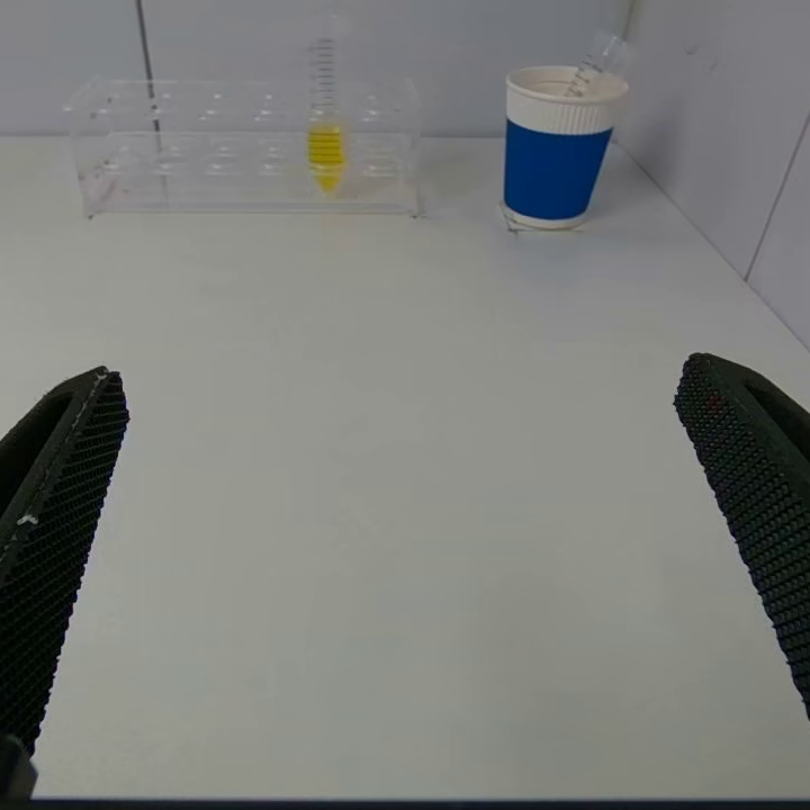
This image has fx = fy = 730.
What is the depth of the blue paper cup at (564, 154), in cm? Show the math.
Physical span ≈ 10.9 cm
Edges: (561, 228), (568, 66)
Apparent span = sqrt((568 - 561)^2 + (228 - 66)^2) = 162 px
Distance = focal length * physical span / apparent span = 730 * 10.9 / 162 = 49.1 cm
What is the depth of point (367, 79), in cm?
63.3
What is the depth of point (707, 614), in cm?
25.8
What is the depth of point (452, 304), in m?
0.43
